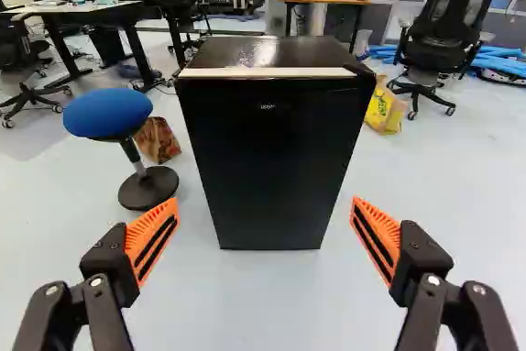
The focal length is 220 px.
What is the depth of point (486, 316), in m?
0.09
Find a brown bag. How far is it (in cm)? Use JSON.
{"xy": [158, 141], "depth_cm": 134.2}
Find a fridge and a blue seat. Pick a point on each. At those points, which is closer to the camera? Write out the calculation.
Fridge: at (272, 157), depth ≈ 62.4 cm
Blue seat: at (107, 112), depth ≈ 78.1 cm
Depths: 62.4 < 78.1
Closer to the camera: fridge
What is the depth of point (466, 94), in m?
2.18
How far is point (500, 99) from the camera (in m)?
2.12
